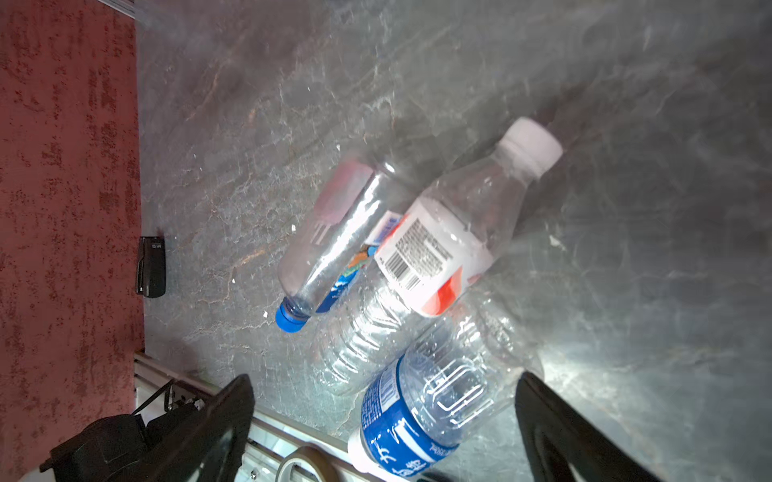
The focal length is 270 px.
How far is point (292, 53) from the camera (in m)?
0.32
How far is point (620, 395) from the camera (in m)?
0.16
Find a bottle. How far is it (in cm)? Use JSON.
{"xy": [451, 235], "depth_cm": 15.7}
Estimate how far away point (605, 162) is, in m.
0.17
